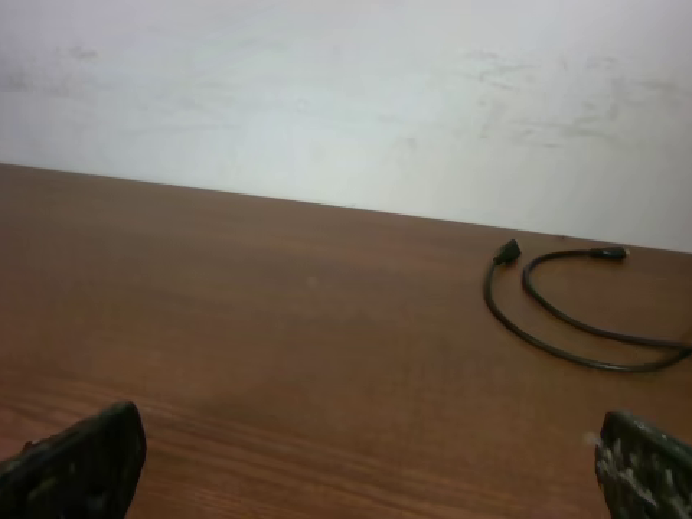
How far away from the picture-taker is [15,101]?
0.716 metres

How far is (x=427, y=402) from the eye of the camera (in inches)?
13.26

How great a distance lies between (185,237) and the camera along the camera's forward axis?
561 mm

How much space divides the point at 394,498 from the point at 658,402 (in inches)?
8.66

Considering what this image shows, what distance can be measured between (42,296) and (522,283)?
470 millimetres

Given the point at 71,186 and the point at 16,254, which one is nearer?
the point at 16,254

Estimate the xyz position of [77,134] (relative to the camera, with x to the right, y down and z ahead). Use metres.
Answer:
(-0.397, -0.185, 0.715)

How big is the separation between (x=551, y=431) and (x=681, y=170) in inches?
15.52

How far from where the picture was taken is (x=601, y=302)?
45.8 cm

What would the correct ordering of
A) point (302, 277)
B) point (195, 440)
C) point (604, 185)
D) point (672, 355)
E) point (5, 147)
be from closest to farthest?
1. point (195, 440)
2. point (672, 355)
3. point (302, 277)
4. point (604, 185)
5. point (5, 147)

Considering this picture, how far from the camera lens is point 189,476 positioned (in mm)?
284

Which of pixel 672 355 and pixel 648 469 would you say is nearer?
pixel 648 469

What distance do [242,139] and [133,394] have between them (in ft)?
1.319

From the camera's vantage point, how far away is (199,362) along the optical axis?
1.220 ft

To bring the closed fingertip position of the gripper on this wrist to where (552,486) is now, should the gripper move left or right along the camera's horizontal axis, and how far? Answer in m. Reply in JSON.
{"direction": "right", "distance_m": 0.121}

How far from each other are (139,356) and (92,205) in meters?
0.343

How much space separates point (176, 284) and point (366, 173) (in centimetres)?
28.4

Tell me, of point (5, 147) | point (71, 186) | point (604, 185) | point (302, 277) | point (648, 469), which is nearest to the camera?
point (648, 469)

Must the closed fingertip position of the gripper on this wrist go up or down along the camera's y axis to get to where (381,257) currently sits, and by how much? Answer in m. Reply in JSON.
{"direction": "up", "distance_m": 0.037}

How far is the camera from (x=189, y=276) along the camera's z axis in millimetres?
486

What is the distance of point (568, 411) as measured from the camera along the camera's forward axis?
0.329m

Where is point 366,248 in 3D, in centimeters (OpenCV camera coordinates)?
(2.5, -1.3, 54.7)

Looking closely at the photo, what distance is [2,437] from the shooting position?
308 millimetres

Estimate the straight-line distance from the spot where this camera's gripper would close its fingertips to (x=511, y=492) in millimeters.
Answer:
228

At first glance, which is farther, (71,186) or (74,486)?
(71,186)

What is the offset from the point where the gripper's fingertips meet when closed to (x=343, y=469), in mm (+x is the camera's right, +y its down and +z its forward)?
(-7, 95, 193)

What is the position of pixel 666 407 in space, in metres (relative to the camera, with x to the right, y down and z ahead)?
(0.241, 0.111, 0.334)
